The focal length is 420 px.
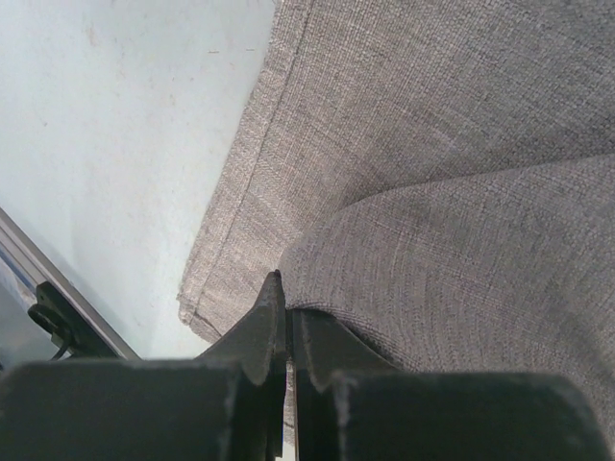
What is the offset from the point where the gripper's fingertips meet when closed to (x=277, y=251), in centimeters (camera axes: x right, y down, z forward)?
(-0.7, -0.8, 3.6)

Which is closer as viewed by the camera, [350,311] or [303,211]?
[350,311]

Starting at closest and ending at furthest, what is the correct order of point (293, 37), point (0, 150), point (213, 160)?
point (293, 37)
point (213, 160)
point (0, 150)

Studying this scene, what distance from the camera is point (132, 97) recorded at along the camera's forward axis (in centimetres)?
19.6

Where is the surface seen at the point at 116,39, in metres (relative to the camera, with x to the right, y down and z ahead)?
(-0.087, -0.087, 0.184)

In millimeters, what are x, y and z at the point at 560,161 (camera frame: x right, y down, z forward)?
(66, -18, 110)

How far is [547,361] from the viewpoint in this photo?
0.111 m

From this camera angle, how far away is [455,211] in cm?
12.4

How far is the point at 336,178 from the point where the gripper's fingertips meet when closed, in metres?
0.040

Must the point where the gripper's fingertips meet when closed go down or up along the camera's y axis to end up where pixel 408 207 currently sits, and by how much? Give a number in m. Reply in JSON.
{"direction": "up", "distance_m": 0.024}

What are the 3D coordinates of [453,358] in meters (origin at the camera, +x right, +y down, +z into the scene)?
(0.037, 0.032, 0.105)

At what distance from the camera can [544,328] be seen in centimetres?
11.4

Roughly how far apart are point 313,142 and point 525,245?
0.251ft

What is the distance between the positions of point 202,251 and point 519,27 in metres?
0.169

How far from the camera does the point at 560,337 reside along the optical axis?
4.46 inches

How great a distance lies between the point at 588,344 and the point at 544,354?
0.012m

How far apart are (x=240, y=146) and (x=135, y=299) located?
17.9cm

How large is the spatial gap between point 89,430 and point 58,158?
0.937 feet

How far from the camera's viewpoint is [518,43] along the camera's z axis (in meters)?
0.104

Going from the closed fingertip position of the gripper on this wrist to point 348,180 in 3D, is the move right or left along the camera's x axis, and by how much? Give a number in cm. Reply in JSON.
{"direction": "right", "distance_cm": 2.1}

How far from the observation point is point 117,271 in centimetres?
29.0

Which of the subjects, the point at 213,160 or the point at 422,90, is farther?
the point at 213,160

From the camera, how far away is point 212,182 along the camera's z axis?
0.627ft

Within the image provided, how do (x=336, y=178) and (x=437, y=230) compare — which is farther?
(x=336, y=178)

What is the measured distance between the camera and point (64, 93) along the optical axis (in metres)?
0.227

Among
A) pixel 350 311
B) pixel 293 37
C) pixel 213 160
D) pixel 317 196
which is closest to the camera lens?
pixel 350 311

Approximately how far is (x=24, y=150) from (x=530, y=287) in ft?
1.069
